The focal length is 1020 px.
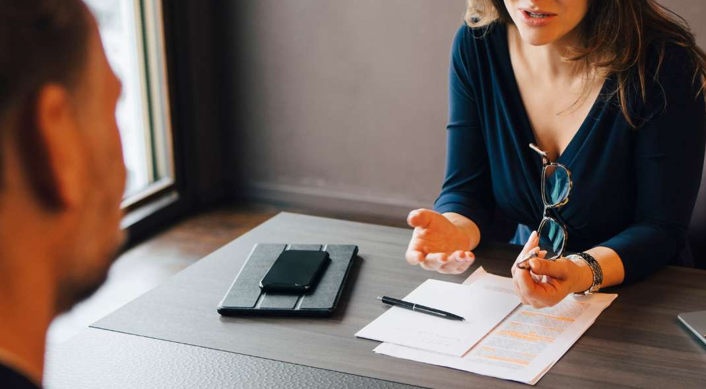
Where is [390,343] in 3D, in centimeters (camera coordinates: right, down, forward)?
(6, 22, 152)

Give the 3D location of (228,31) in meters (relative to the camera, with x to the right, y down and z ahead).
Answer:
(-0.54, -0.71, 4.56)

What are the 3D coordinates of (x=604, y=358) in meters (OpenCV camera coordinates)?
(0.36, 0.24, 1.45)

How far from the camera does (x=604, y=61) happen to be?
199cm

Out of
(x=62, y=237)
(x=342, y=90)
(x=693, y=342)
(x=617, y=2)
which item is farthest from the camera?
(x=342, y=90)

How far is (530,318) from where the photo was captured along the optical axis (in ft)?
5.24

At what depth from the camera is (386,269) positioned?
1.81 meters

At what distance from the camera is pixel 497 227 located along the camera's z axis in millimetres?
2260

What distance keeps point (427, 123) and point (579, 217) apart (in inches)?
88.7

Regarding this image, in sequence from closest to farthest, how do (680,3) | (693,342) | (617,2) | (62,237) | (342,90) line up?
(62,237) → (693,342) → (617,2) → (680,3) → (342,90)

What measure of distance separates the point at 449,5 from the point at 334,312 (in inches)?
104

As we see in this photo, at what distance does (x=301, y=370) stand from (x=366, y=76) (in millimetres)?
2976

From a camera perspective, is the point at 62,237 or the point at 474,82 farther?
the point at 474,82

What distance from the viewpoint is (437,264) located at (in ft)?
5.71

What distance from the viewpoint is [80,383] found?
144cm

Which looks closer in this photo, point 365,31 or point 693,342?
point 693,342

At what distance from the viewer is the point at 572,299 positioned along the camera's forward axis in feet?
5.47

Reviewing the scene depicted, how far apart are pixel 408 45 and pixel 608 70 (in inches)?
89.0

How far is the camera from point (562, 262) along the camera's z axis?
1.61m

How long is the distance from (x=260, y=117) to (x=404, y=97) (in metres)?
0.72

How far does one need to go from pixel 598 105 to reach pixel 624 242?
37 centimetres

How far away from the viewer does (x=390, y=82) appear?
4.29 metres

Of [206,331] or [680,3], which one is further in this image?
[680,3]
